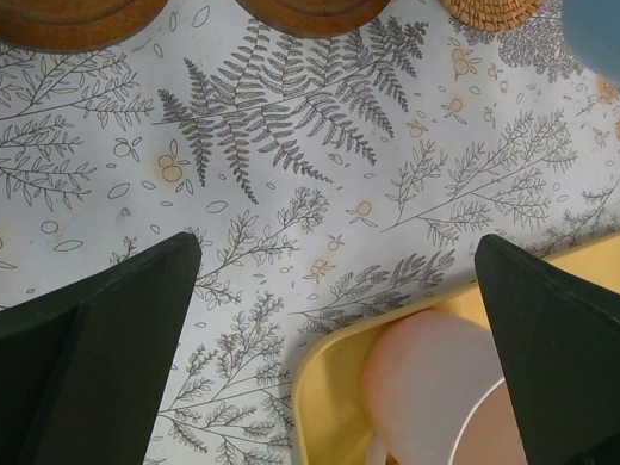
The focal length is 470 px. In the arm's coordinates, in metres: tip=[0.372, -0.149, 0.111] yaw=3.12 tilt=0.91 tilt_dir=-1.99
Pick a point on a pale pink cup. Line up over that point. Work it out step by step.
Pale pink cup: at (435, 394)
Spot straight below the gripper: (252, 209)
Error right in the picture ≈ 0.067 m
Error up in the picture ≈ -0.082 m
Picture right, in the arm's axes = (cos(yaw), sin(yaw)) = (cos(3.12), sin(3.12)) = (-1.000, 0.022)
Picture up, in the arm's axes = (-sin(yaw), cos(yaw)) = (-0.022, -1.000)
Move = error right × picture right + error up × picture up = 0.067 × (-1.000, 0.022) + (-0.082) × (-0.022, -1.000) = (-0.065, 0.083) m
Target = tip + move = (0.372, -0.149) + (-0.065, 0.083) = (0.307, -0.066) m
Length of the move = √((-0.065)² + 0.083²) = 0.105 m
Lined up before moving (within 0.02 m)? 0.105 ≥ 0.02, so no
